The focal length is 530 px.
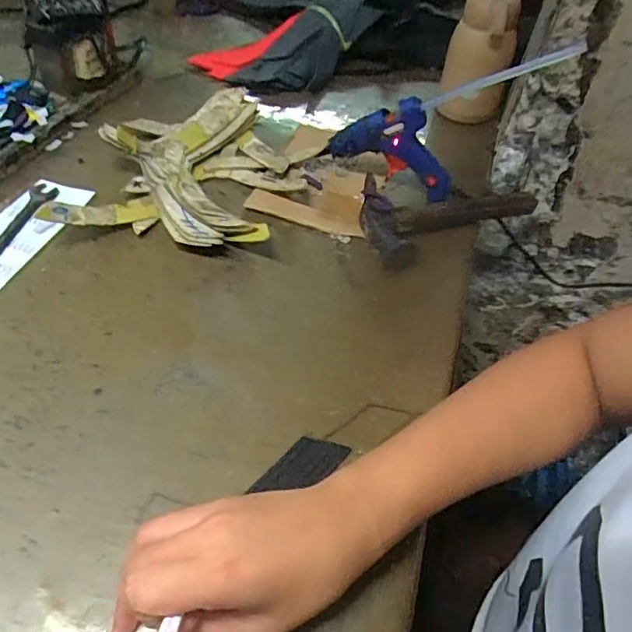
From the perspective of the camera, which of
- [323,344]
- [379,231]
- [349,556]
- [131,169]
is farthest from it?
[131,169]

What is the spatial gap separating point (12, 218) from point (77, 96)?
0.625 feet

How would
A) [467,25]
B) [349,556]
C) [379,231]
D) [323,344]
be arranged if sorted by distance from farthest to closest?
1. [467,25]
2. [379,231]
3. [323,344]
4. [349,556]

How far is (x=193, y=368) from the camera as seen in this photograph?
0.40m

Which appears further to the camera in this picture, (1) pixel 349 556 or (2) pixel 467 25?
(2) pixel 467 25

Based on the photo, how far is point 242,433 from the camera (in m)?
0.36

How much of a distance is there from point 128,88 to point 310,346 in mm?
444

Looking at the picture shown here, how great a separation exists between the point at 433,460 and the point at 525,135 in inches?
15.89

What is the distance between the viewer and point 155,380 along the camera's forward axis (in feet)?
1.26

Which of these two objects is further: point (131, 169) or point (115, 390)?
point (131, 169)

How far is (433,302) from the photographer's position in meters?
0.47

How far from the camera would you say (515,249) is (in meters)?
0.61

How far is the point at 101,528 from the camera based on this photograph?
1.035 ft

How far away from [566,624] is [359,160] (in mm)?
437

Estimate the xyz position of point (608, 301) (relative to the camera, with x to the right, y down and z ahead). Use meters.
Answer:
(0.337, -0.017, 0.610)

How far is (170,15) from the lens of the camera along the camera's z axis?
899 millimetres

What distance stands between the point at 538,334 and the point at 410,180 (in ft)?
0.94

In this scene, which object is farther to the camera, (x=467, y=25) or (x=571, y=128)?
(x=467, y=25)

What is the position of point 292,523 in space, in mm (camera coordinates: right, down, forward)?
(-12, 104, 266)

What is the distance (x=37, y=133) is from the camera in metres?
0.55

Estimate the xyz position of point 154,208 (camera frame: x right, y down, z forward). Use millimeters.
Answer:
(-152, -100, 497)

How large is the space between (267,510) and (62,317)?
24.2 cm

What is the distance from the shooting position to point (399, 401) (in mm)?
391
